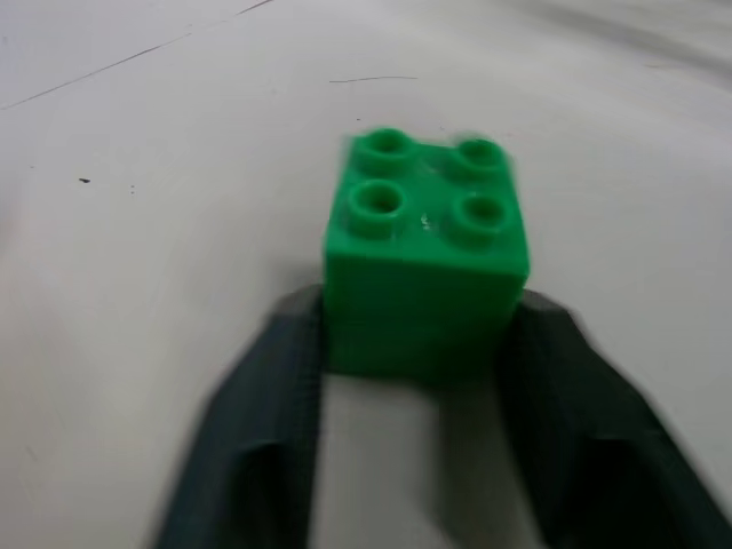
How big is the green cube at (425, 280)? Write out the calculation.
True size ≈ 4.8 cm
Edges: (418, 379), (435, 145)
Size in pixels = √((435 − 418)² + (379 − 145)²) = 235 px
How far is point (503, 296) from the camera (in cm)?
7.8
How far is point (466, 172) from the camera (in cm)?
8.5
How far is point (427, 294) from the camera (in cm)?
7.9
